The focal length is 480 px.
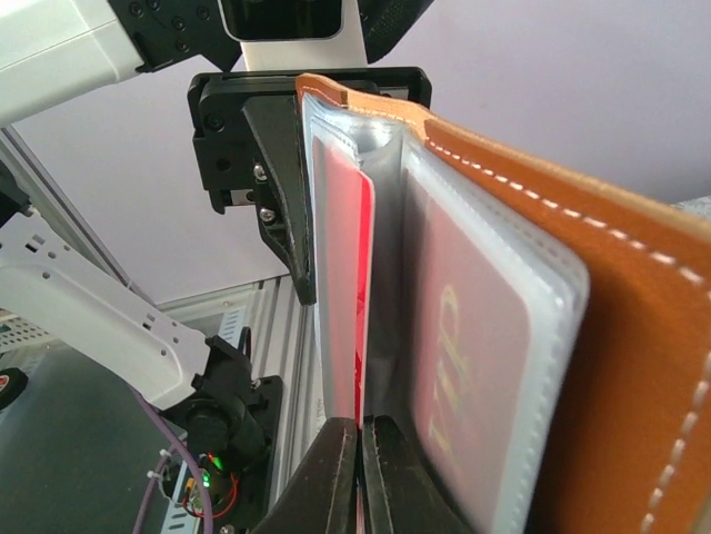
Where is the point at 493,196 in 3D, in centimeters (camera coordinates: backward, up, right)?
(-6.9, 1.0, 2.0)

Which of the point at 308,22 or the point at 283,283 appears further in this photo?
the point at 283,283

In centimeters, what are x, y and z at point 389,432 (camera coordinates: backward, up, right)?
(-8.2, -2.8, 0.6)

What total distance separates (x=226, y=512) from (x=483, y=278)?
50.2 centimetres

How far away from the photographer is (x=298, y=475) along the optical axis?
0.224 ft

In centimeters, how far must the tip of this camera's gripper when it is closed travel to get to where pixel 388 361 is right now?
1.7

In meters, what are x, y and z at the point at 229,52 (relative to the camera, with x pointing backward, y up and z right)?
(-0.240, 0.108, -0.063)

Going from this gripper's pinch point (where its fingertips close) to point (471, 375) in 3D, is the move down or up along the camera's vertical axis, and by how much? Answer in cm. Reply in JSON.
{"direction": "up", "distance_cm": 1.9}

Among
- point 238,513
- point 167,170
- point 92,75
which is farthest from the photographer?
point 167,170

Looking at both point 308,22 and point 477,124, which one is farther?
point 477,124

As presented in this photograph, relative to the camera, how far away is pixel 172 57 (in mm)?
249

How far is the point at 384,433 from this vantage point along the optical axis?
81 mm

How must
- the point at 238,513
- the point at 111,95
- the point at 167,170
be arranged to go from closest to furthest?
the point at 238,513, the point at 111,95, the point at 167,170

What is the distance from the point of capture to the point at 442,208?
0.075m

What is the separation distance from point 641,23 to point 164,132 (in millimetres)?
595

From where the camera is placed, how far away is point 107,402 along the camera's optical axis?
668 millimetres

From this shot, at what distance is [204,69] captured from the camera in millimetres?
577

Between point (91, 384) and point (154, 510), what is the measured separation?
0.277 metres

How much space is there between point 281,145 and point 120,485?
0.543 meters

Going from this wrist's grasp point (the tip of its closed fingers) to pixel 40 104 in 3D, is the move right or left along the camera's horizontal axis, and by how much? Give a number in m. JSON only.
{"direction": "left", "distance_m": 0.181}

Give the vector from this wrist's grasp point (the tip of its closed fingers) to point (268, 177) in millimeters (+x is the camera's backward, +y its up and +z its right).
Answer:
(-79, 67, -34)

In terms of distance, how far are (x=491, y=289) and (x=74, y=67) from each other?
280mm

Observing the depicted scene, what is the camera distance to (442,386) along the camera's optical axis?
0.080 metres

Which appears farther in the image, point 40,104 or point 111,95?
point 111,95

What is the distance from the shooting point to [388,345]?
0.101 m

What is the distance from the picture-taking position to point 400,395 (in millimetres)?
103

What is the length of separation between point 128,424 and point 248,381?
0.255 m
